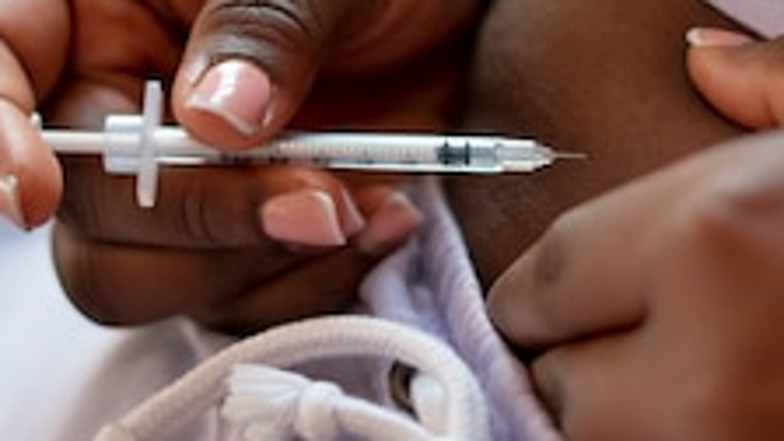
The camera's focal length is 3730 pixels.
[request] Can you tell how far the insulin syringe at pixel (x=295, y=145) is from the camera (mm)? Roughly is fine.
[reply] 805 mm
